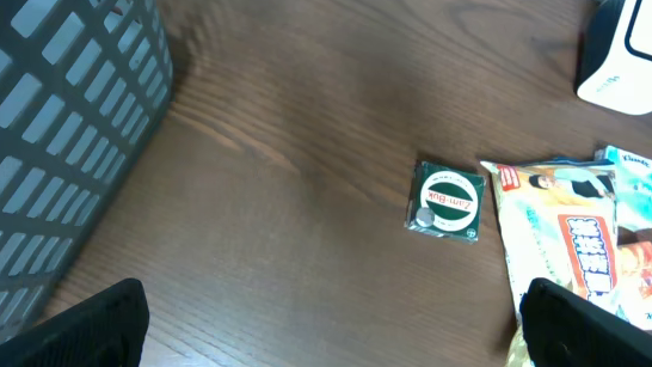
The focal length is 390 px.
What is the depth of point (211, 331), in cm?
32.8
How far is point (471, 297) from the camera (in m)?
0.361
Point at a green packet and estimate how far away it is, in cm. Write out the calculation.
Position in the image: (446, 189)
Edge pixels: (409, 195), (480, 207)
Apparent span = √((480 − 409)² + (207 − 195)²) = 72 px
True span ≈ 6.6 cm
Distance from the camera = focal length × true span / apparent span = 390 × 6.6 / 72 = 35.8 cm
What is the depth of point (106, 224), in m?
0.342
